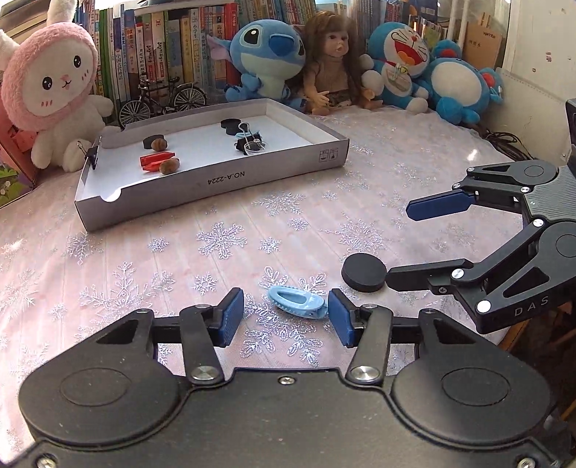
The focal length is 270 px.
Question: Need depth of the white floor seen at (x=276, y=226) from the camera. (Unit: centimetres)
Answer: 23.4

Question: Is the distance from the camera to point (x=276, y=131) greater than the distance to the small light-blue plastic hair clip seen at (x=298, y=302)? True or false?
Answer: true

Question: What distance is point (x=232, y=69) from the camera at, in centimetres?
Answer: 49.4

